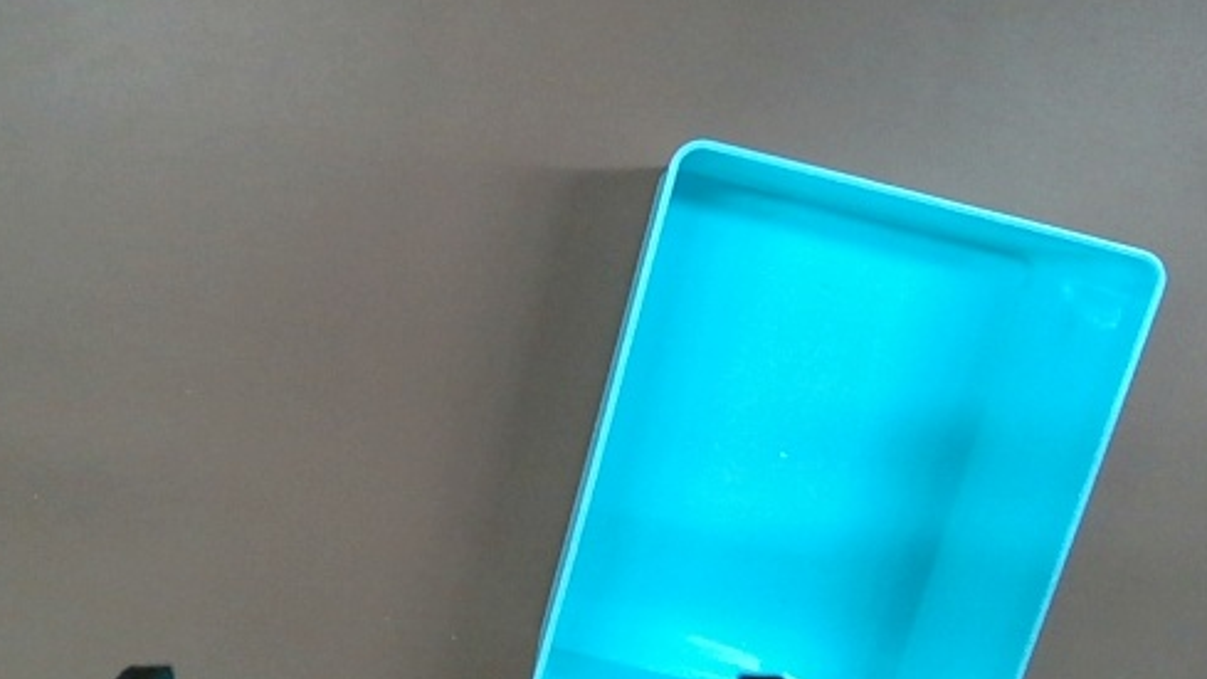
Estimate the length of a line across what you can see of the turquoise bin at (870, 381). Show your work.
Physical size ≈ 25.0 cm
Edges: (595, 438), (1063, 562)
Apparent size = √((1063 - 595)² + (562 - 438)²) = 484 px
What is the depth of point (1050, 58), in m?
0.526
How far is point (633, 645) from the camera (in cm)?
59.0
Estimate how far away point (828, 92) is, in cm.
53.0
